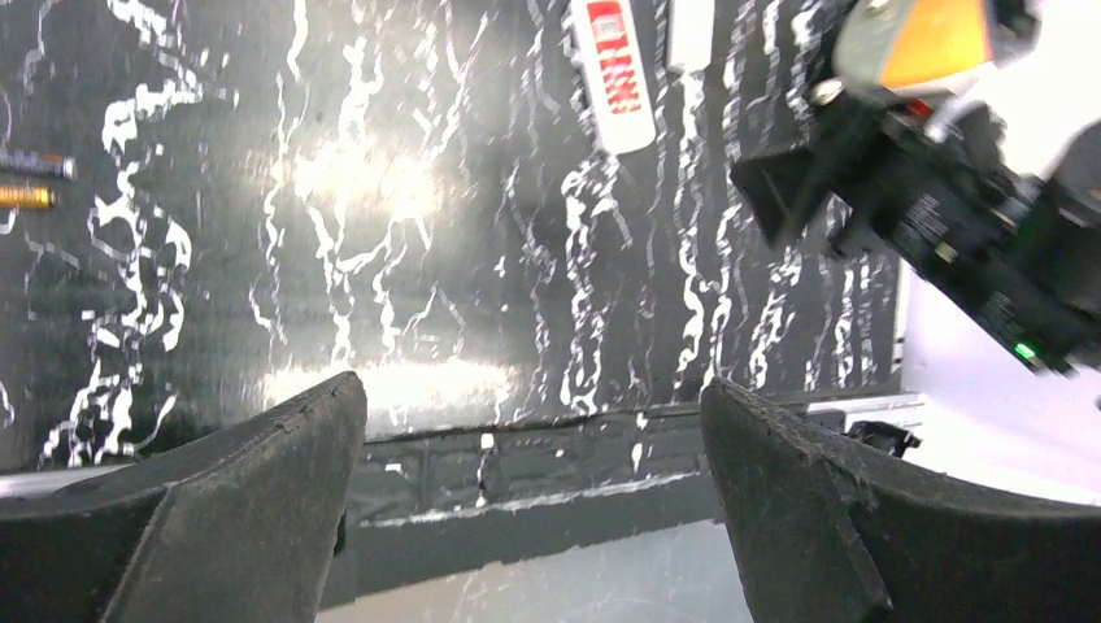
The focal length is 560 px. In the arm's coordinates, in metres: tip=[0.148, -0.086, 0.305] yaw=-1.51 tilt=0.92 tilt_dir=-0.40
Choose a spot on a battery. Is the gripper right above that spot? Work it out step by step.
Battery: pixel (29, 162)
Spot straight below the gripper: (329, 312)
Error right in the picture ≈ -0.161 m
Error up in the picture ≈ 0.090 m
Picture right, in the arm's axes = (cos(yaw), sin(yaw)) = (cos(-1.51), sin(-1.51)) = (0.061, -0.998)
Picture up, in the arm's axes = (-sin(yaw), cos(yaw)) = (0.998, 0.061)
Move = error right × picture right + error up × picture up = -0.161 × (0.061, -0.998) + 0.090 × (0.998, 0.061) = (0.080, 0.166) m
Goal = tip + move = (0.148, -0.086) + (0.080, 0.166) = (0.228, 0.080) m
Distance to move = √(0.080² + 0.166²) = 0.184 m
Lined up (within 0.02 m)? 0.184 ≥ 0.02, so no
